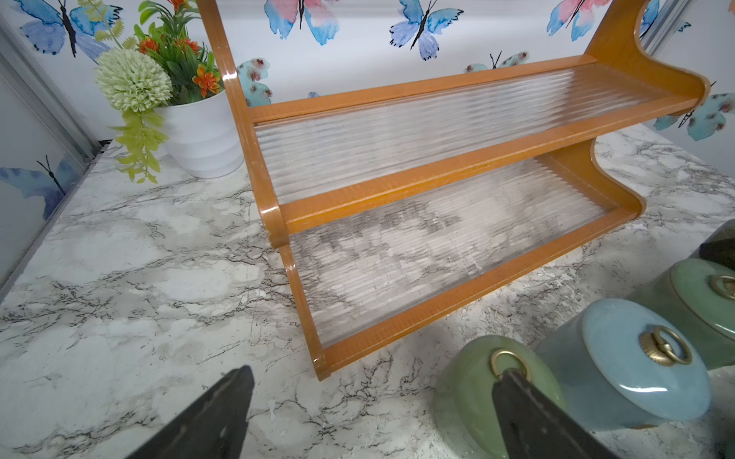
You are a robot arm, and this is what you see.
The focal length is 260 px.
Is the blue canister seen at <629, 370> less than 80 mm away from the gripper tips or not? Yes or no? no
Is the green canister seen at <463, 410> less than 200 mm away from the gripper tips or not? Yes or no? yes
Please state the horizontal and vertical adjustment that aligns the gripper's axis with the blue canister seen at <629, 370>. right by 171 mm, down by 65 mm
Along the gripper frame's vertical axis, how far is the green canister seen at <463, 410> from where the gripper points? down by 85 mm
